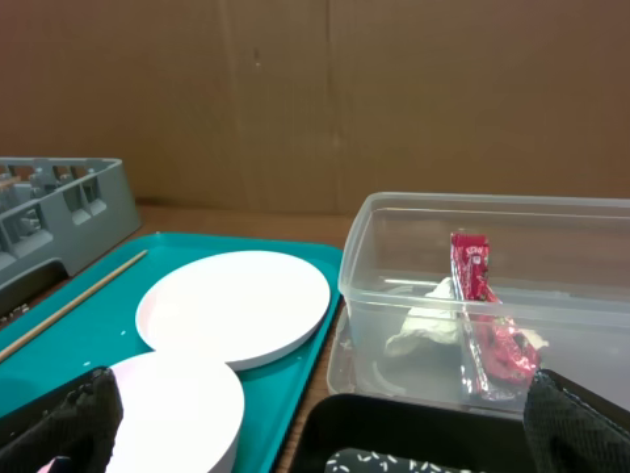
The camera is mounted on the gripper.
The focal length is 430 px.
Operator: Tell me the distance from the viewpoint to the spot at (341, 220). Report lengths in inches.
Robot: About 25 in.
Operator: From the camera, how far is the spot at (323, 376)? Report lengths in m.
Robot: About 0.35 m.
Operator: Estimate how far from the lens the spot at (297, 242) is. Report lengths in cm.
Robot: About 53 cm.
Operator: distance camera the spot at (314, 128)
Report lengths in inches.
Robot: About 23 in.
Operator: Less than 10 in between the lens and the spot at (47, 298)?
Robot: No.
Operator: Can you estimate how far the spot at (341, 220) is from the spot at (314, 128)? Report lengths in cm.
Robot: About 14 cm.
